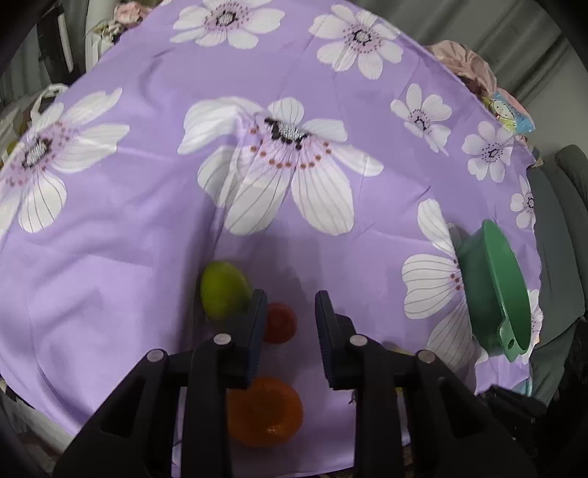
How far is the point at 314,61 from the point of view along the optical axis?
0.399 meters

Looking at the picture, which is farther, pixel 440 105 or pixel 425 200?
pixel 440 105

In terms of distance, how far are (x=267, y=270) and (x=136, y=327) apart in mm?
104

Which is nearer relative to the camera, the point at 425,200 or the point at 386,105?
the point at 425,200

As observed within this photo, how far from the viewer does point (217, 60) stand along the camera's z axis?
0.291 m

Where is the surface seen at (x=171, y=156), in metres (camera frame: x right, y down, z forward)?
(-0.116, -0.079, 0.179)

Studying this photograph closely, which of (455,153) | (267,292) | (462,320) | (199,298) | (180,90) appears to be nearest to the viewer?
(199,298)

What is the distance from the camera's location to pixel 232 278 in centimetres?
12.8

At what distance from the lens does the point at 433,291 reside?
0.698 ft

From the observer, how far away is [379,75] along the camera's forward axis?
433 millimetres

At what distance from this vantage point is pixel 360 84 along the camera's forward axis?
1.431ft

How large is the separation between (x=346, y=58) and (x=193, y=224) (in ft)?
1.775

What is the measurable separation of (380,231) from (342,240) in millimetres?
55

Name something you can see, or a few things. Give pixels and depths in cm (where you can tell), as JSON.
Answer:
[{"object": "grey chair", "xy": [562, 235]}, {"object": "purple floral cloth", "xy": [147, 228], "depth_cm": 13.9}, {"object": "small red fruit", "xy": [281, 323], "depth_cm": 13.4}, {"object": "green bowl", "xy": [494, 287]}, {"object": "lime-green fruit", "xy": [223, 289], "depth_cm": 12.1}, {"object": "orange", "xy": [265, 411], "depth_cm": 8.9}]

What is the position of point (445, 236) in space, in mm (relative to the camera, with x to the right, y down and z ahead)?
(192, -5, 241)

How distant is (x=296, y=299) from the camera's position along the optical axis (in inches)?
6.57

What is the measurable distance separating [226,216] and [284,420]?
148 millimetres

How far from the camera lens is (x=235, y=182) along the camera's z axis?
0.184 metres
